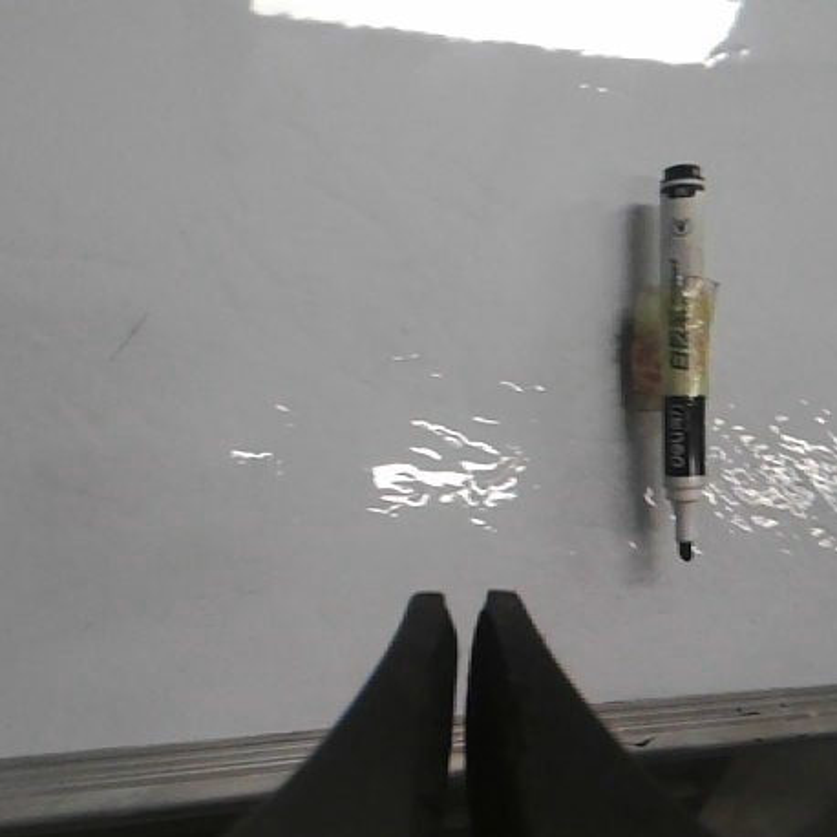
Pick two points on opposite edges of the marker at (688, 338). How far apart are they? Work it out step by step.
Real size ≈ 14.0 cm
Opposite edges: (686, 165), (691, 556)
Apparent size = sqrt((691 - 686)^2 + (556 - 165)^2) = 391 px
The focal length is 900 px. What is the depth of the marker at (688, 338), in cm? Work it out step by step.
Depth = focal length * real size / apparent size = 900 * 14.0 / 391 = 32.2 cm
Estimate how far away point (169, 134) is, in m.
0.287
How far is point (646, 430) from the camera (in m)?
0.335
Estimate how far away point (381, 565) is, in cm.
30.6
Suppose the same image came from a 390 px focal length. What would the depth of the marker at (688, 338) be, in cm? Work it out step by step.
Depth = focal length * real size / apparent size = 390 * 14.0 / 391 = 14.0 cm
